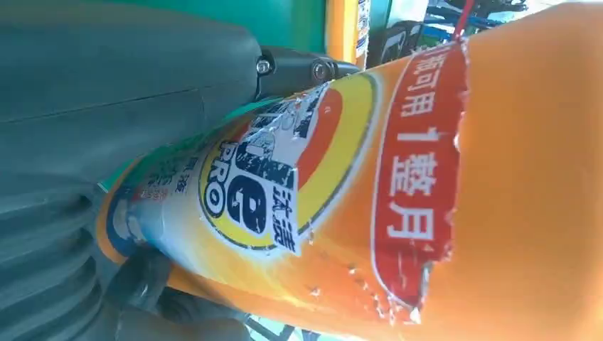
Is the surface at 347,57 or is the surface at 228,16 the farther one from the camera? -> surface at 347,57
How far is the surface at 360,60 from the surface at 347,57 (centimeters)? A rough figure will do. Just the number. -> 4
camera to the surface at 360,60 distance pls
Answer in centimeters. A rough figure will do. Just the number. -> 53
